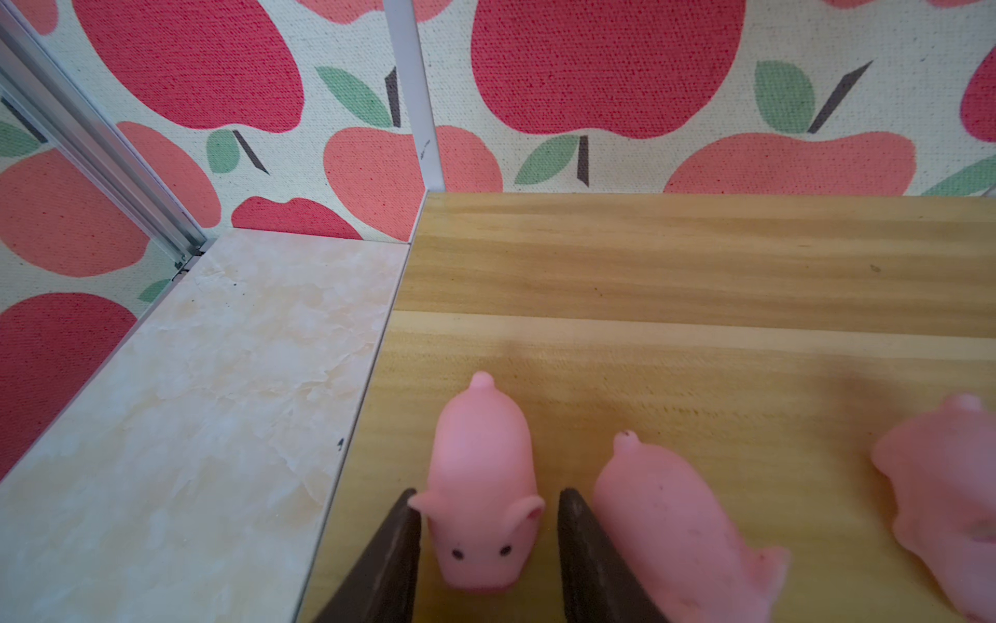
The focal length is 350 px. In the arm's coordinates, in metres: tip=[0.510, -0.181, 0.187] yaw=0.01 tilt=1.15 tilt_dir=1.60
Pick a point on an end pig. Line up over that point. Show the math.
End pig: pixel (479, 485)
Where the gripper would land: (491, 502)
Offset right in the picture ≈ -0.003 m
Offset up in the picture ≈ 0.001 m
Picture right, in the arm's axes = (cos(yaw), sin(yaw)) = (cos(0.01), sin(0.01)) = (1.000, 0.010)
Picture up, in the arm's axes = (-sin(yaw), cos(yaw)) = (-0.010, 1.000)
Move = offset right * picture right + offset up * picture up = -0.003 * (1.000, 0.010) + 0.001 * (-0.010, 1.000) = (-0.003, 0.001) m
Goal = tip + move = (0.510, -0.181) + (-0.003, 0.001) = (0.507, -0.180) m
Length of the move = sqrt((-0.003)^2 + 0.001^2) = 0.003 m
Lined up before the move (within 0.02 m)? 0.003 < 0.02, so yes
